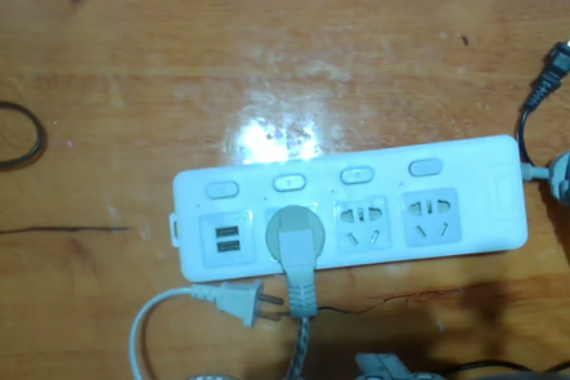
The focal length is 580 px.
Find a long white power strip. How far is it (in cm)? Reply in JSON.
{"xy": [420, 201], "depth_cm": 35.8}
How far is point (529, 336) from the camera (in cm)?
38.6
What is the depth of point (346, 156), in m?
0.359
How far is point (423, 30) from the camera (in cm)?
39.0
